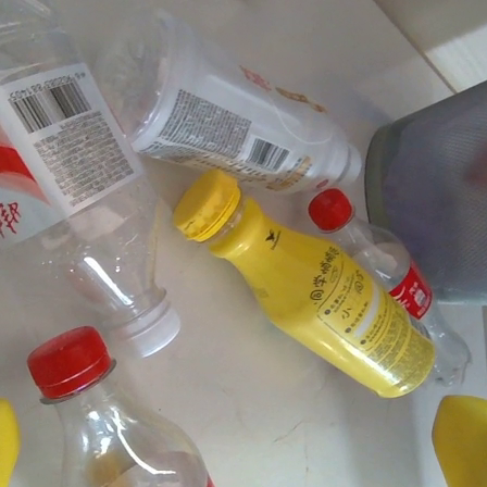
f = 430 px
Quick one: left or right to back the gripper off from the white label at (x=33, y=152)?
right
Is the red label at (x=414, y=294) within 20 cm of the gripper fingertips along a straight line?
no
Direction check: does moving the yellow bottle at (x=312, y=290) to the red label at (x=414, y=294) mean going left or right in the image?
right
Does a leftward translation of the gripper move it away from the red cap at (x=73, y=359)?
no
